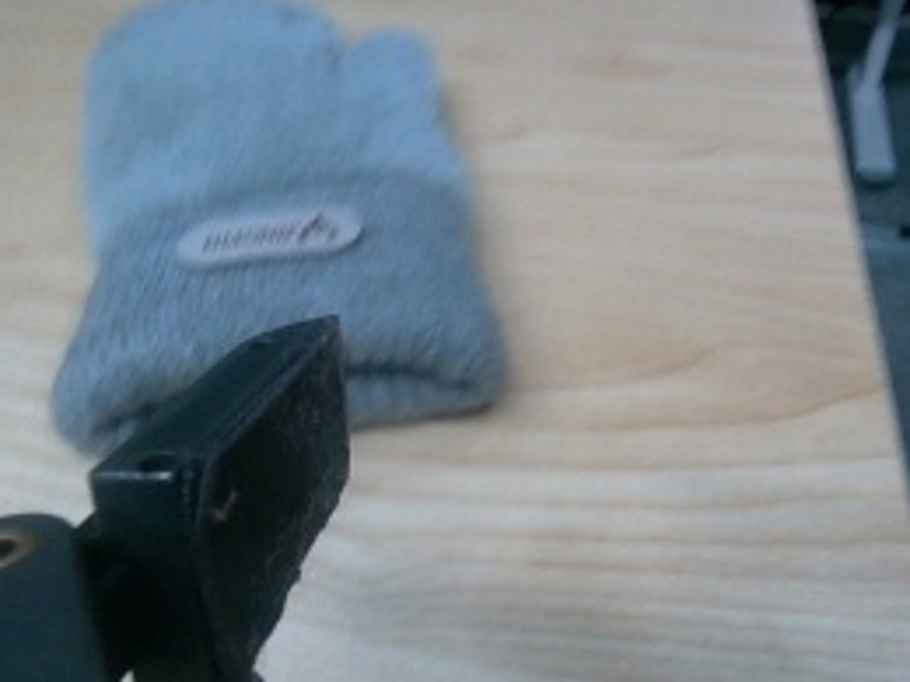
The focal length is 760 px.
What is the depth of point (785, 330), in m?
0.191
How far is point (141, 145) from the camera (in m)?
0.200
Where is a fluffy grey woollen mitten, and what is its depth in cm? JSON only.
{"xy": [281, 215], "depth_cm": 16.6}
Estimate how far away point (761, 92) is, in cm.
29.5
